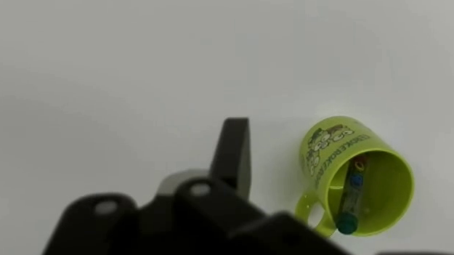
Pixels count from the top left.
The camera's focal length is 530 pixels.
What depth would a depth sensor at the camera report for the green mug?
Close to 49.3 cm.
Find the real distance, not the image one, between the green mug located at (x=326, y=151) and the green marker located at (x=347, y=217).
The distance is about 6.5 cm.
